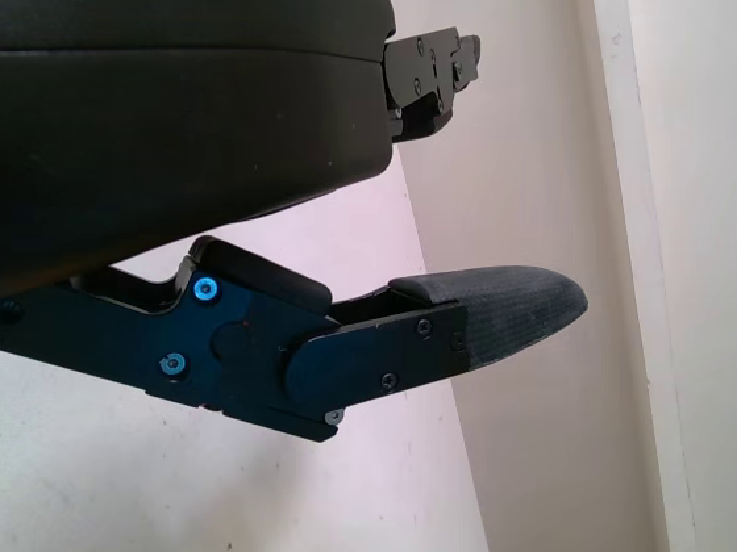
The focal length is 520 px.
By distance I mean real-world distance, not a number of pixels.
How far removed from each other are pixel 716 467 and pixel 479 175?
1.227 ft

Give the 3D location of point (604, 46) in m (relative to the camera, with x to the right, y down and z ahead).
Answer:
(0.189, -0.184, 0.421)

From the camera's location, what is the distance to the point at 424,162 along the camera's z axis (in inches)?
20.57

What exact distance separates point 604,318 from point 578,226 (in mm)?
94

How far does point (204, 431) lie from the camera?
216mm

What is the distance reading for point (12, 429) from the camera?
0.474ft

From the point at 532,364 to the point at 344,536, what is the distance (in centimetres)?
31.1

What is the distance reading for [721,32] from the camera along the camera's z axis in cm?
42.4

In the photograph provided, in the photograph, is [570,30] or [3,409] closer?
[3,409]

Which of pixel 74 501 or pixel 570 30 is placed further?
pixel 570 30

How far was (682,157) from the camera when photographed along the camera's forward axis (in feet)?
1.501

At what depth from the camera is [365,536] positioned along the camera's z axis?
0.320 meters

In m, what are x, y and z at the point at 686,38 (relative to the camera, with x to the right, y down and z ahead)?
(0.260, -0.194, 0.433)

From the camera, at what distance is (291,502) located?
10.21 inches

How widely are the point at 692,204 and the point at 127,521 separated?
0.494 m

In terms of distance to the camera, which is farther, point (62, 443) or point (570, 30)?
point (570, 30)

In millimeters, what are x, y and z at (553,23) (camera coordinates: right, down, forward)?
(159, -218, 451)

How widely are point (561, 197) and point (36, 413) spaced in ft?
1.489

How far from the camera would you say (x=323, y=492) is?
28.7 centimetres

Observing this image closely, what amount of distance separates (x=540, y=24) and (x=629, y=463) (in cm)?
43.7

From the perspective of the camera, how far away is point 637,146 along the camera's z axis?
0.434m
